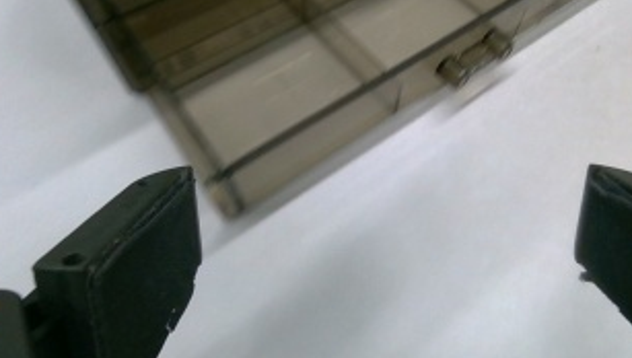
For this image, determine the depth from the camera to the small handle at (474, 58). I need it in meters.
The depth is 0.174 m.
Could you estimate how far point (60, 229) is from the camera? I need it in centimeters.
About 16.7 cm.
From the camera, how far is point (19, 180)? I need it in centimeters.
Depth: 17.9 cm.
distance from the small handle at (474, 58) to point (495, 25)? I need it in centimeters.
I'd say 1.7 cm.
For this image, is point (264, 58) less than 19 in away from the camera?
yes
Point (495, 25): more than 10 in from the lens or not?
no
